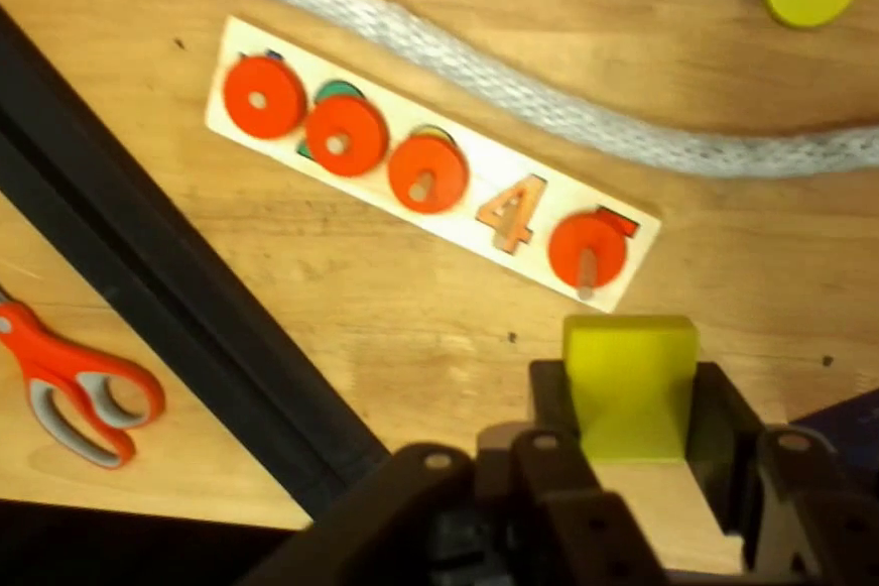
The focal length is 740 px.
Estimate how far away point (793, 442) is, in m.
0.127
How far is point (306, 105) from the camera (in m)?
0.339
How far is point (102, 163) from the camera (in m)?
0.368
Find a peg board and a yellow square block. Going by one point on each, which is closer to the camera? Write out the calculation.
Peg board: at (496, 184), depth ≈ 34.5 cm
Yellow square block: at (633, 380), depth ≈ 16.3 cm
Comparison: 16.3 < 34.5
Closer: yellow square block
